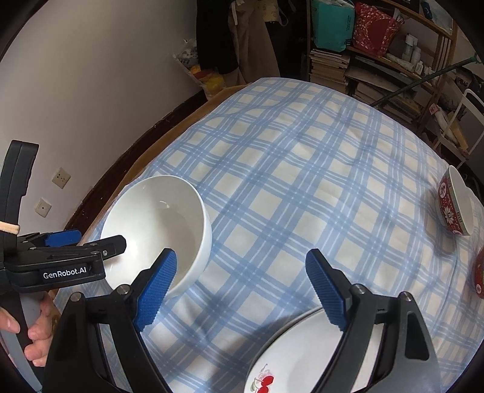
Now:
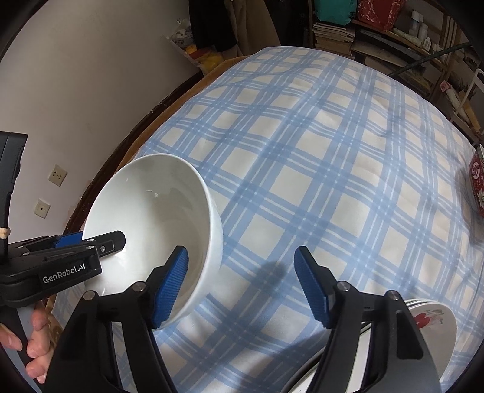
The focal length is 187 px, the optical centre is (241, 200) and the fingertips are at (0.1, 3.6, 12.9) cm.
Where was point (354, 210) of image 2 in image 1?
[313, 224]
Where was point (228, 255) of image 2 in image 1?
[215, 253]
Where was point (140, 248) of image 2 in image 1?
[143, 249]
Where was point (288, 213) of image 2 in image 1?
[261, 224]
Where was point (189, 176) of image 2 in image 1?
[191, 193]
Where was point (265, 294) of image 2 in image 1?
[241, 283]
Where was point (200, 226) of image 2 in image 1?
[196, 232]
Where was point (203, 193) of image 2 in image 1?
[200, 206]
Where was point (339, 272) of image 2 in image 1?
[298, 270]
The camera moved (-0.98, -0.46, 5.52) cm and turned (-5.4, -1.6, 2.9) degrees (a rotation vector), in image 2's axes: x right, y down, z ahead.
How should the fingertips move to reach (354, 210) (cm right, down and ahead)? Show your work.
Same point in image 1: (313, 224)
Lens distortion: too large to triangulate
Depth by eye ~ 13.4 cm
Right of the camera ~ 9.4 cm
Down from the camera ~ 0.8 cm
Offset = (right, down, depth) - fingertips = (9.4, 0.8, 13.4) - (0.1, 3.6, 12.9) = (9.3, -2.8, 0.5) cm
Between the fingers? no
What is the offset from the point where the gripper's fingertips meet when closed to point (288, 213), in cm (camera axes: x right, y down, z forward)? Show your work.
Same point in image 1: (261, 224)
Lens distortion: small
Without the rotation = (261, 224) rotated by (5.4, 1.6, -2.9) degrees = (267, 205)
Disparity in x = 267 - 288 = -21 px
Pixels from centre = 267 - 241 = 26 px
Depth = (focal length * move right - pixels from centre * move ahead) / disparity = (187 * (-0.98) - 26 * 5.52) / (-21) = (-183.26 - 143.52) / (-21) = -326.78 / (-21) = 15.6 cm
Right of the camera = (x - centre x) * depth / focal length = (288 - 241) * 15.6 / 187 = 3.9 cm
Down from the camera = (y - centre y) * depth / focal length = (213 - 200) * 15.6 / 187 = 1.1 cm
Offset = (right, down, depth) - fingertips = (3.9, 1.1, 15.6) - (0.1, 3.6, 12.9) = (3.8, -2.5, 2.7) cm
Between the fingers? no
